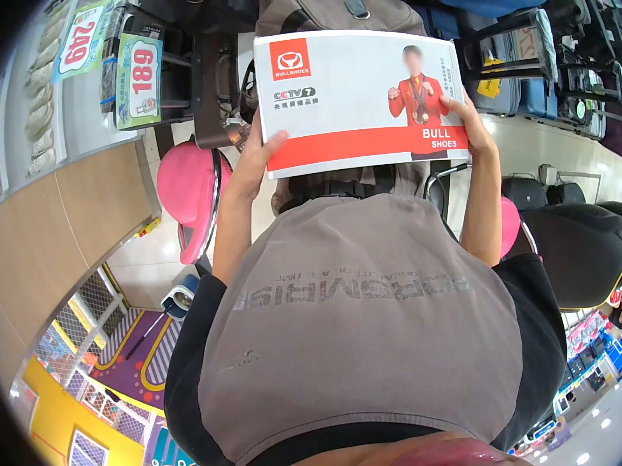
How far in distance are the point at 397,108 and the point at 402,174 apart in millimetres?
139

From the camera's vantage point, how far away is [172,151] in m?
0.838

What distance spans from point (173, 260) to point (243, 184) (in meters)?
2.276

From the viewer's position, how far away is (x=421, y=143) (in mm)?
325

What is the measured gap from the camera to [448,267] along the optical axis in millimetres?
208

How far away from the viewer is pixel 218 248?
1.171 feet

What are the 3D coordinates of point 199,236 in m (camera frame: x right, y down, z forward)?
(-0.358, 0.010, 0.707)

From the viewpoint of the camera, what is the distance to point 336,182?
36.5 centimetres

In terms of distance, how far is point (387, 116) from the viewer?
30.7 centimetres

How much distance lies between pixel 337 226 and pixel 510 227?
119.2 cm

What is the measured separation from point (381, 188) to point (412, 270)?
0.613 ft

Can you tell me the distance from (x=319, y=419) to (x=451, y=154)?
40.2 centimetres

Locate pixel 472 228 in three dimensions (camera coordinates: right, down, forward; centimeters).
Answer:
(28.4, -0.8, 35.4)

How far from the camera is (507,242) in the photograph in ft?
3.195

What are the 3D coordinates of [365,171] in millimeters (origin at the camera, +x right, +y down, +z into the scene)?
(90, -104, 385)

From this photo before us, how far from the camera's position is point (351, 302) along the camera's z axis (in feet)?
0.624

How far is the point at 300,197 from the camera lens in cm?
38.1
